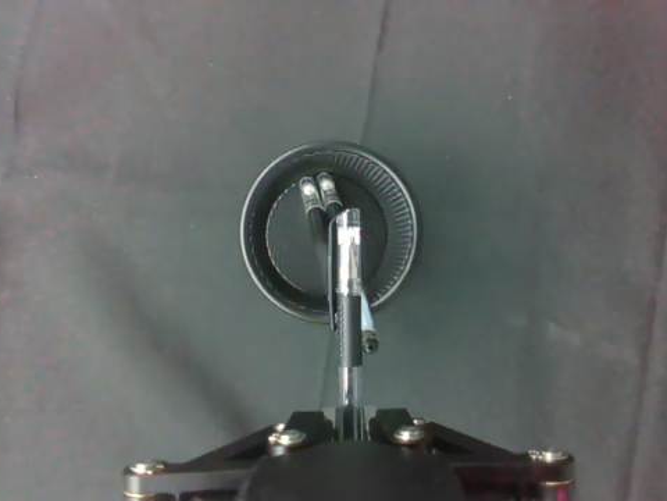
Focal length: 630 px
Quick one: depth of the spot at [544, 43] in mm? Approximately 407 mm.
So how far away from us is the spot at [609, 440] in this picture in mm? Estimated at 402 mm.
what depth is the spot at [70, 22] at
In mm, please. The camera is 396 mm from the spot at [70, 22].
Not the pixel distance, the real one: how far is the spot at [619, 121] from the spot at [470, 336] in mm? Just about 172 mm.
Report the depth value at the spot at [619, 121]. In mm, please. The depth is 407 mm.
